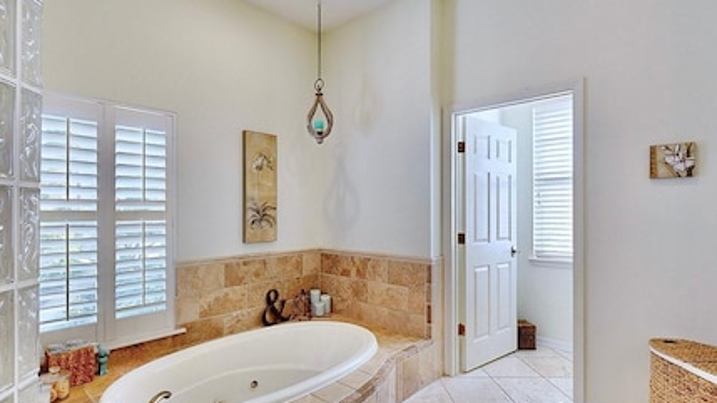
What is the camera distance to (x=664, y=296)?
2225 mm

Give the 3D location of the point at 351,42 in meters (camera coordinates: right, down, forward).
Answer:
(-0.07, -1.35, 3.49)

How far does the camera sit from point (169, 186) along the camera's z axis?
259cm

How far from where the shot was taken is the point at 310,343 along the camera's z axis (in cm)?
297

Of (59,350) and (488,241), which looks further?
(488,241)

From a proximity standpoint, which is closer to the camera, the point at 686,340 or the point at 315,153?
the point at 686,340

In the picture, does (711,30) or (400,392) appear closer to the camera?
(711,30)

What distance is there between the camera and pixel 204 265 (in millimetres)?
2776

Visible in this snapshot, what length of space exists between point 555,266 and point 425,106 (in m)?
2.06

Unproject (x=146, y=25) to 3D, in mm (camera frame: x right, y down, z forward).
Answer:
(-1336, -1096, 2509)

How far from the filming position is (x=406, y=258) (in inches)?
122

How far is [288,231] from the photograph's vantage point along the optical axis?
339cm

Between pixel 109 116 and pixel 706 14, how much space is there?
3195 mm

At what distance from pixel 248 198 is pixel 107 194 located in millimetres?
989

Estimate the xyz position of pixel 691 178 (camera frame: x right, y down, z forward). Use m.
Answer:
(1.67, -0.12, 2.15)

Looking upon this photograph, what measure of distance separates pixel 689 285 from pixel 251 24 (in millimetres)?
3249

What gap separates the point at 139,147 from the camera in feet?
8.01

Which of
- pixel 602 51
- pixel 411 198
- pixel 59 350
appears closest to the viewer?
pixel 59 350

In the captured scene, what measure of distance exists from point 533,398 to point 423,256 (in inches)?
46.2

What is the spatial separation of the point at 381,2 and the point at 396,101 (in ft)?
2.56

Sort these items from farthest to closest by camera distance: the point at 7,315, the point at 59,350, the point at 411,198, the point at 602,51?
the point at 411,198 → the point at 602,51 → the point at 59,350 → the point at 7,315

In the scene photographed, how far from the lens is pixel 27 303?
85 centimetres

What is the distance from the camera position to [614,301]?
2376mm
